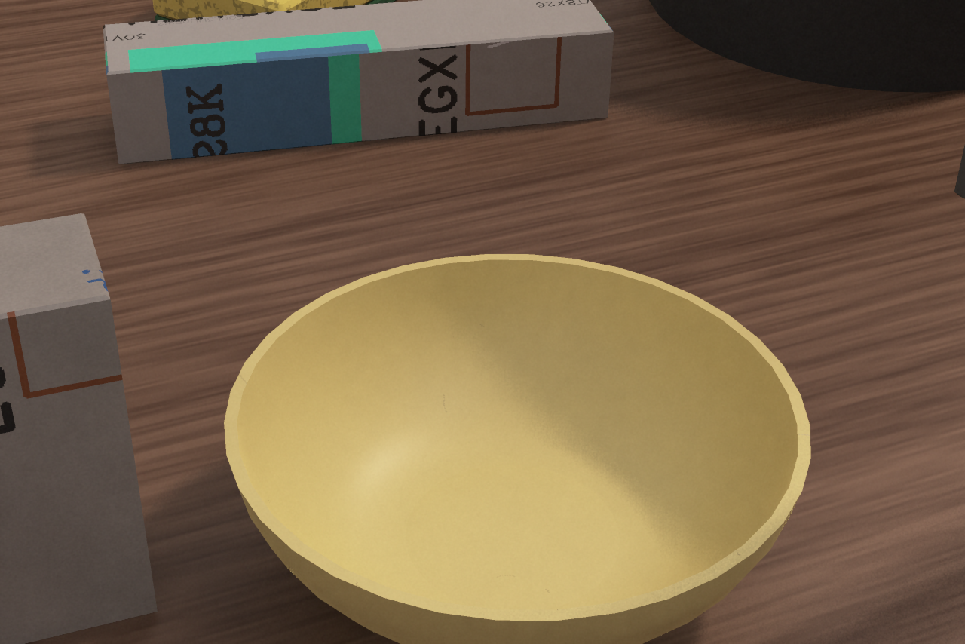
**Question:** Measure the straight-line distance from the box seen at (x=352, y=75) to the bowl seen at (x=516, y=451).
**Answer:** About 193 mm.

**Question:** what's the real distance pixel (x=453, y=565) to pixel (x=696, y=103)
**Answer:** About 280 mm.

**Question:** Is the box seen at (x=352, y=75) out past 400 mm from the camera? Return a boolean.
**Answer:** True

